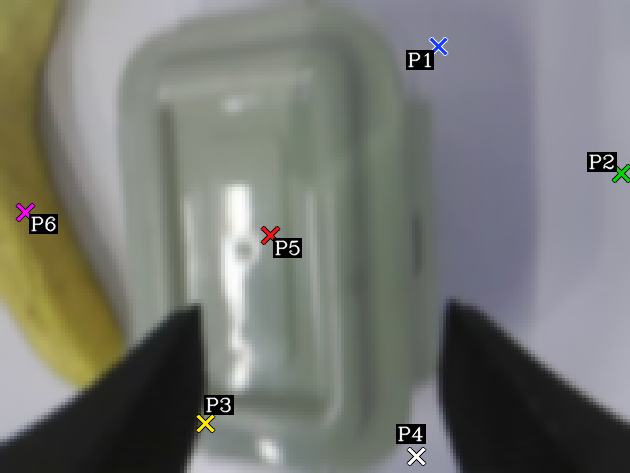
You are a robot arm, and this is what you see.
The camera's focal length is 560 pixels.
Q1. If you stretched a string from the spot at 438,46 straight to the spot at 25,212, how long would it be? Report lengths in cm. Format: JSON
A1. {"value_cm": 19.4}

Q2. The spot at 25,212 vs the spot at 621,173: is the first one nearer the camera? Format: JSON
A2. {"value": false}

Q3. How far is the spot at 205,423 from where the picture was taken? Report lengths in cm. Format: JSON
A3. {"value_cm": 19.5}

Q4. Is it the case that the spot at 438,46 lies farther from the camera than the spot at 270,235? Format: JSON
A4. {"value": true}

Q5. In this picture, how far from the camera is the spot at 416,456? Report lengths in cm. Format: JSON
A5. {"value_cm": 23.0}

